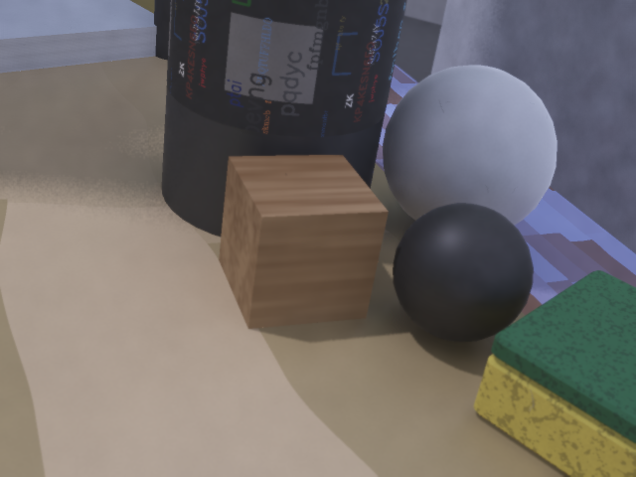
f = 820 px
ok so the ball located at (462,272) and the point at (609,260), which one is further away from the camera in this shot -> The point at (609,260) is further.
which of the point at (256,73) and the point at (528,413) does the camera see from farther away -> The point at (256,73), by depth.
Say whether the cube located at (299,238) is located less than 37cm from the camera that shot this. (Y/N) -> Y.
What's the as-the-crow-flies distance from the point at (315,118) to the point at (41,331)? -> The distance is about 10.1cm.
